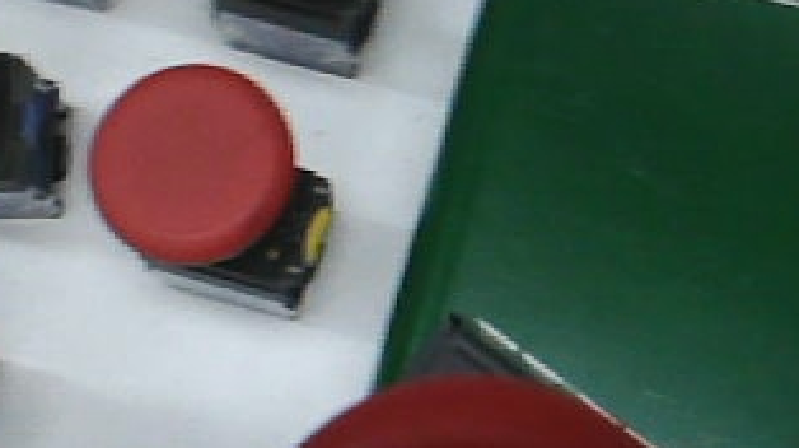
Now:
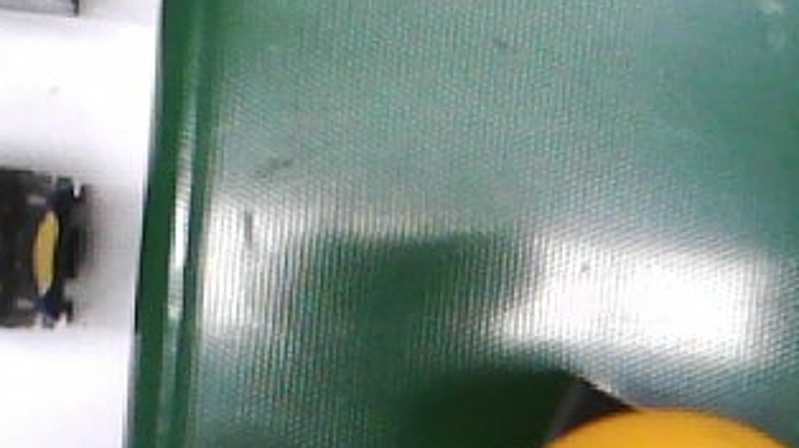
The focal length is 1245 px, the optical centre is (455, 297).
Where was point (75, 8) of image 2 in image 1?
[352, 72]
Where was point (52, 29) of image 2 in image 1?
[328, 86]
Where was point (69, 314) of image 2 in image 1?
[301, 313]
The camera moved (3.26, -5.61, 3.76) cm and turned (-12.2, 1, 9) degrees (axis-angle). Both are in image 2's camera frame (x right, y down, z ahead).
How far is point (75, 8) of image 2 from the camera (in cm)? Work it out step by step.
Match in image 1: (352, 72)
Lens distortion: small
With the camera's turn undone = (352, 72) rotated by (12.2, -1, -9) degrees = (265, -194)
Parallax in y = -194 - 8 = -202 px
Pixels from centre = -194 - 297 = -491 px
Depth = (focal length × move down - pixels from centre × move ahead) / parallax = (1245 × (-5.61) - (-491) × 3.76) / (-202) = (-6984.45 - (-1846.16)) / (-202) = -5138.29 / (-202) = 25.4 cm
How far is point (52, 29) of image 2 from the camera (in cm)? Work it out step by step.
Match in image 1: (328, 86)
Lens distortion: small
With the camera's turn undone = (328, 86) rotated by (12.2, -1, -9) degrees = (243, -175)
Parallax in y = -175 - 29 = -204 px
Pixels from centre = -175 - 297 = -472 px
Depth = (focal length × move down - pixels from centre × move ahead) / parallax = (1245 × (-5.61) - (-472) × 3.76) / (-204) = (-6984.45 - (-1774.72)) / (-204) = -5209.73 / (-204) = 25.5 cm
